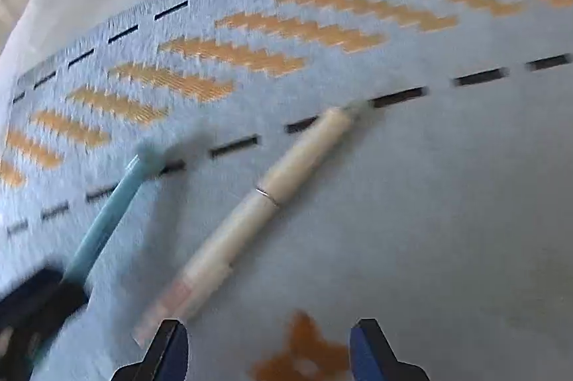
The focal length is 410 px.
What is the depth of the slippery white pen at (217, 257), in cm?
18.3
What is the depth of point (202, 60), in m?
0.216
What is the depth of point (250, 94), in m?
0.196
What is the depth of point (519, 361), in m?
0.121
